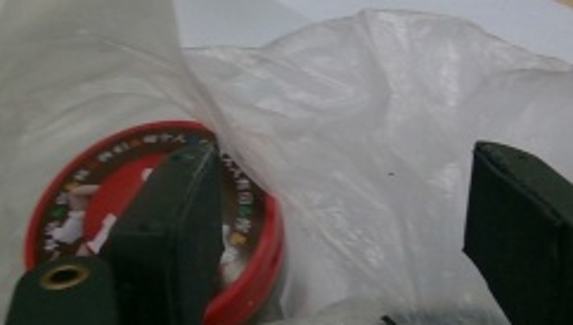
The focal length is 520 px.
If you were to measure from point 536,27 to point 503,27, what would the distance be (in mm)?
17

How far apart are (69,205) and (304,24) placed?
18.7 cm

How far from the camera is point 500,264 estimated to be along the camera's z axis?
0.085 meters

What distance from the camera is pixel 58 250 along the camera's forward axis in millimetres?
128

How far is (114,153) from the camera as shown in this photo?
145 mm

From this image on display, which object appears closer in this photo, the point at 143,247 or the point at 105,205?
the point at 143,247

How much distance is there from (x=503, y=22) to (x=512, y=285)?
0.757 ft

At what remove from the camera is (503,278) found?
0.277 feet

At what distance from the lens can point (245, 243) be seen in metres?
0.125

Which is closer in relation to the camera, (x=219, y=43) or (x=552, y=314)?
(x=552, y=314)

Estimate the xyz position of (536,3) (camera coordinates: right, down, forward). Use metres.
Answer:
(0.141, -0.090, 0.282)

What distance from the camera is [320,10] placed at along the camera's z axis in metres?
0.294

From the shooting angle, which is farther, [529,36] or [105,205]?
[529,36]

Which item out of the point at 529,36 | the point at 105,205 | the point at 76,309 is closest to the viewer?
the point at 76,309

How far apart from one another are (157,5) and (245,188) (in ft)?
0.391

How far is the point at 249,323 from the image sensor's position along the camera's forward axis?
0.436 ft

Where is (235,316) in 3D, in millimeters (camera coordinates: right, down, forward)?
(-12, 37, 123)

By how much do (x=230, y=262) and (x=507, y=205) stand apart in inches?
2.58

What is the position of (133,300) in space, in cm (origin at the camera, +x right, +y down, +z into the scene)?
(-2.0, 1.8, 7.0)

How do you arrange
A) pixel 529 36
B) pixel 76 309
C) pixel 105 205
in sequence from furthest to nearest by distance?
pixel 529 36
pixel 105 205
pixel 76 309

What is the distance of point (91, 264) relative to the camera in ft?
0.222

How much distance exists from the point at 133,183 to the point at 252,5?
0.195 m

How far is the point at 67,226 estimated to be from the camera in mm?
132
